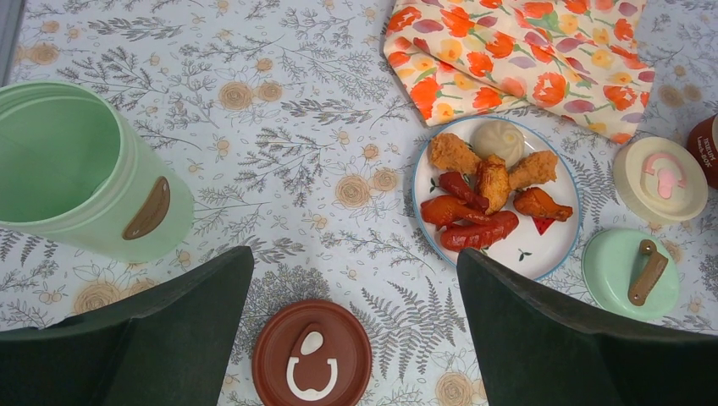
Query: camera frame (x right, y down, z forward): where is the food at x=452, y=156 relative to the fingertip point, in cm?
Result: 10.4, -7.5, 25.6
